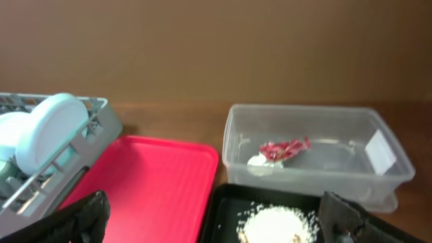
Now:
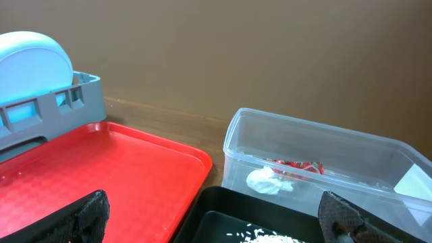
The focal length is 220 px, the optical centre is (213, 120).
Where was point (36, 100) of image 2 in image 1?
[70, 143]
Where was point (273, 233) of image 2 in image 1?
[270, 205]
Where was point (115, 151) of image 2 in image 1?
[141, 162]
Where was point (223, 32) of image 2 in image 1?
[202, 28]
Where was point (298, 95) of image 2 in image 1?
[283, 70]
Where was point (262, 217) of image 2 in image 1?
[262, 196]
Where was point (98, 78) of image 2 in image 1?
[106, 101]
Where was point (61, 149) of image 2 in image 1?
[101, 171]
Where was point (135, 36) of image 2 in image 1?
[122, 47]
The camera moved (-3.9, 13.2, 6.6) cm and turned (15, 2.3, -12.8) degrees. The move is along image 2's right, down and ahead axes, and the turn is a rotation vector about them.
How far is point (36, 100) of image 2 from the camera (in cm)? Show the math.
Same point in image 1: (70, 143)
Lens distortion: small
Without the rotation = (70, 143) rotated by (-15, -2.3, 12.8) degrees = (42, 168)
Shift in y = 168 - 100 = 68 px
Pixels from centre = 168 - 120 = 48 px
Depth = (focal length * move down - pixels from centre * move ahead) / shift = (220 * 13.2 - 48 * 6.6) / 68 = (2904 - 316.8) / 68 = 2587.2 / 68 = 38.0 cm
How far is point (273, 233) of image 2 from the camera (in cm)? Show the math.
Same point in image 1: (270, 205)
Lens distortion: small
Without the rotation = (270, 205) rotated by (-15, -2.3, 12.8) degrees = (239, 291)
Shift in y = 291 - 233 = 58 px
Pixels from centre = 291 - 120 = 171 px
Depth = (focal length * move down - pixels from centre * move ahead) / shift = (220 * 13.2 - 171 * 6.6) / 58 = (2904 - 1128.6) / 58 = 1775.4 / 58 = 30.6 cm
